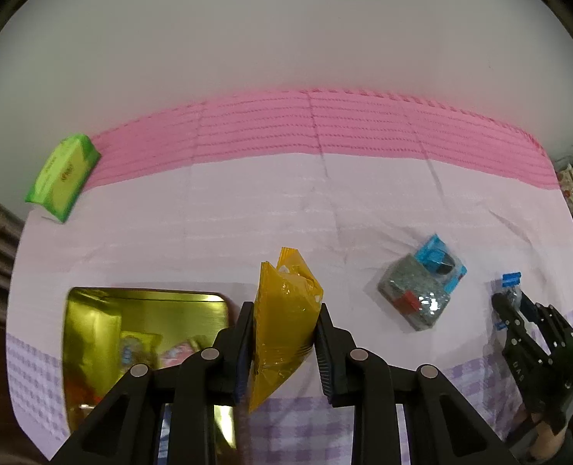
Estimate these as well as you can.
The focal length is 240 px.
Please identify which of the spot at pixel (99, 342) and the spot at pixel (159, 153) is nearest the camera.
spot at pixel (99, 342)
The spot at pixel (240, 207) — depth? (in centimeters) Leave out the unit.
23.7
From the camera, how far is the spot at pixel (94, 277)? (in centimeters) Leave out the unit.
20.7
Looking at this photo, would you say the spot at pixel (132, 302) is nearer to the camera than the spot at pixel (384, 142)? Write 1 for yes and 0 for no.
1
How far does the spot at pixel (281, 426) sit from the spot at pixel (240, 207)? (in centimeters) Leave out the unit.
20.8
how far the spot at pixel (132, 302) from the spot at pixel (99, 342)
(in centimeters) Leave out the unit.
6.7
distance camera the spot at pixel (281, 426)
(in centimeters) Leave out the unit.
14.5
